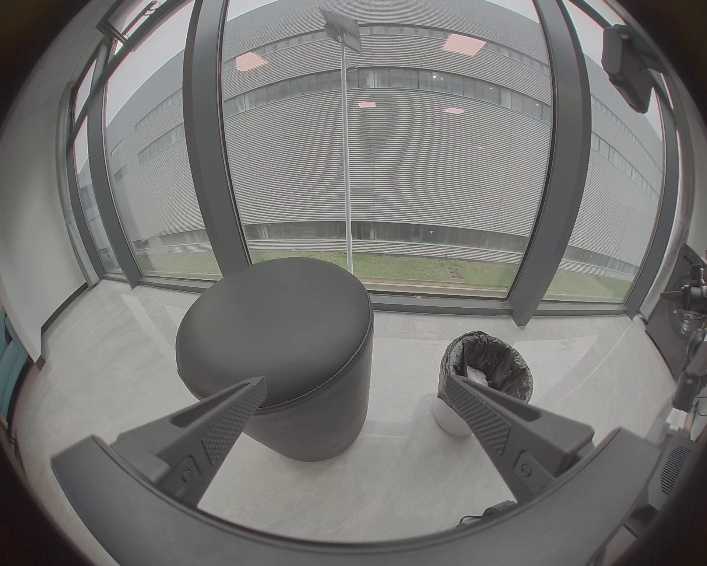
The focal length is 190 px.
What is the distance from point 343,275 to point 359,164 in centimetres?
55.1

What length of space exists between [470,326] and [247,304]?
0.901m

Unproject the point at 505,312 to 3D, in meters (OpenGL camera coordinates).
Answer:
(0.783, -0.148, -0.816)

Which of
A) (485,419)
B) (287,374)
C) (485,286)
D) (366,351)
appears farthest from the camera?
(485,286)

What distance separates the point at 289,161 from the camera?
67.3 cm

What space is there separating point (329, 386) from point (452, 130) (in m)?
0.845

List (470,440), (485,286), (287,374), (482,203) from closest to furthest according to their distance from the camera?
(287,374), (470,440), (482,203), (485,286)

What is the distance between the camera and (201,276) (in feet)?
3.565

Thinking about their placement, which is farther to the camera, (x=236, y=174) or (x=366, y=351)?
(x=236, y=174)

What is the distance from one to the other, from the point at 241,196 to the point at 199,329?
2.590 ft

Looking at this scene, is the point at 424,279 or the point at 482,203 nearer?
the point at 482,203

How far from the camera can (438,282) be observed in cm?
88.3

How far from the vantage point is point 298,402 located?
0.550ft

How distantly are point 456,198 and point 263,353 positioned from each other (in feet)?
2.667

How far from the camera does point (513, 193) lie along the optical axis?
1.976ft

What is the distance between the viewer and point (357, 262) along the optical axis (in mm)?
886

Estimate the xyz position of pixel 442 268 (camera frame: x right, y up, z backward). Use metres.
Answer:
(0.414, 0.074, -0.839)

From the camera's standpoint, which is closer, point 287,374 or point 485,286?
point 287,374

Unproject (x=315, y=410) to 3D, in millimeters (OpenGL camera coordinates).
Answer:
(-43, -144, -190)

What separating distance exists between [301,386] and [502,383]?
544 mm

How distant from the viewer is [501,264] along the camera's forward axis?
2.546ft

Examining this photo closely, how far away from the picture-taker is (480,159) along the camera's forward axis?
565 millimetres

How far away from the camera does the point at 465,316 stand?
2.792 ft
